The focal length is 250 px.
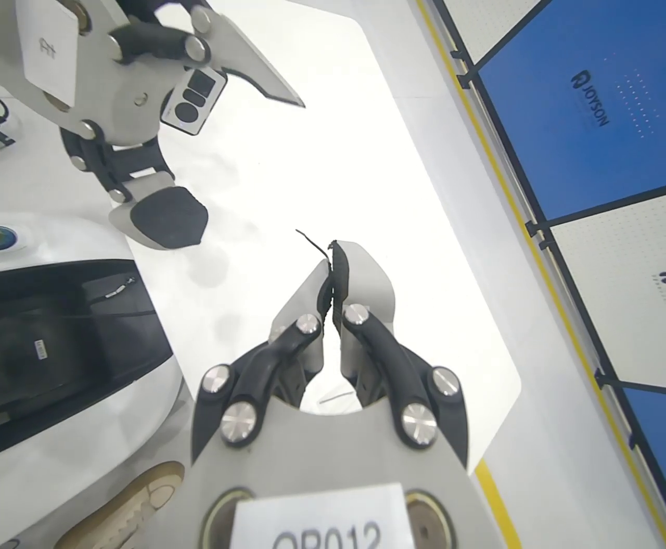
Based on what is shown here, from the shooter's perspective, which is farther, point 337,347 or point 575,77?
point 575,77

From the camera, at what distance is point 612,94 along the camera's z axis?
4.695 feet

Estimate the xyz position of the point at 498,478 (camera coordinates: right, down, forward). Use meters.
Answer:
(0.885, 1.197, 1.291)

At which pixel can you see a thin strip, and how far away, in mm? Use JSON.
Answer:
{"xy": [335, 397], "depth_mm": 348}

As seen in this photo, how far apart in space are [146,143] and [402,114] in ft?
6.006

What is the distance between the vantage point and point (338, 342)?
0.367m

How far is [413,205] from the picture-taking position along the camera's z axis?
511mm

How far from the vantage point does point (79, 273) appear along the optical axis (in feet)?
1.679

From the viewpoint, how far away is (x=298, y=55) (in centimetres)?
45.6

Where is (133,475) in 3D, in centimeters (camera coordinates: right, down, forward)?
(-63.3, 65.6, 70.2)

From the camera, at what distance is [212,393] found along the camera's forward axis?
0.065 meters

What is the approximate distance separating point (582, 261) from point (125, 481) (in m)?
2.767

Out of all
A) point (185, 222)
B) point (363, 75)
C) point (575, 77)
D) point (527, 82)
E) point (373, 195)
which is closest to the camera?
point (185, 222)

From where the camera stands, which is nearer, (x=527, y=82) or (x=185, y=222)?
(x=185, y=222)

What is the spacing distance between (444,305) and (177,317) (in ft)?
1.518

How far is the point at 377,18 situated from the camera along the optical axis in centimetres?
169.2

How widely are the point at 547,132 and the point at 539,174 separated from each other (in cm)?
29.0

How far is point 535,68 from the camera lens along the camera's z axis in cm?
165.4

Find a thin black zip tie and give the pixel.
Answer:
(310, 242)
